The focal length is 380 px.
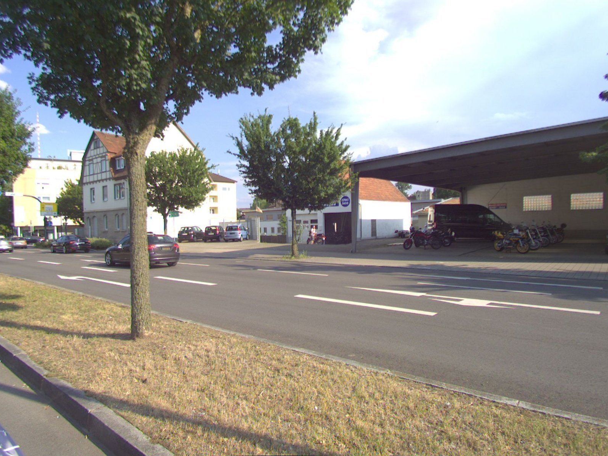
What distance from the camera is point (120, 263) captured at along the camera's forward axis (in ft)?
52.7

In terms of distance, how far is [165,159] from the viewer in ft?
82.3

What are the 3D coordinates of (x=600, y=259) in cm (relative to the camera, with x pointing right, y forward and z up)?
(1108, 1493, -115)

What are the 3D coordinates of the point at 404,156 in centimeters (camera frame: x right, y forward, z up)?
(493, 1911, 343)

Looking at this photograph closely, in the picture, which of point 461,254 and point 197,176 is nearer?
point 461,254

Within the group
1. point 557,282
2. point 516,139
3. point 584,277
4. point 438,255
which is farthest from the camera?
point 438,255

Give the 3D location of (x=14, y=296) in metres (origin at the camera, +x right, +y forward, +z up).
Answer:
(-6.29, 7.88, -1.45)

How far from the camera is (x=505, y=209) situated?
113 ft

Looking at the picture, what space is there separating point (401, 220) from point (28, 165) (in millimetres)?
33026

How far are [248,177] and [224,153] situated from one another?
183cm

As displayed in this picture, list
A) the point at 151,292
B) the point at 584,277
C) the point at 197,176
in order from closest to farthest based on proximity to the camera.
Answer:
the point at 151,292 < the point at 584,277 < the point at 197,176

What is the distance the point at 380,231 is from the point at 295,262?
755 inches

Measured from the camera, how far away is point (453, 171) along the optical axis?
2546 centimetres

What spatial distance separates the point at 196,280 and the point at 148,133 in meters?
7.93

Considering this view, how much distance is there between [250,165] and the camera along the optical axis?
1972 cm

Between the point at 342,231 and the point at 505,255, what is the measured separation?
66.7 ft

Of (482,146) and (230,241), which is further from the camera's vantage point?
(230,241)

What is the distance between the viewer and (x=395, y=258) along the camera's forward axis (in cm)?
1763

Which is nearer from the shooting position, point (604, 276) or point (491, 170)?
point (604, 276)

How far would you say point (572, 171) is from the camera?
93.1 feet

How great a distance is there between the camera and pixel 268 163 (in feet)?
61.4

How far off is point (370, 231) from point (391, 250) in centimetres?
1169

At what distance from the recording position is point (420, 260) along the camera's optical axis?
16.6 m
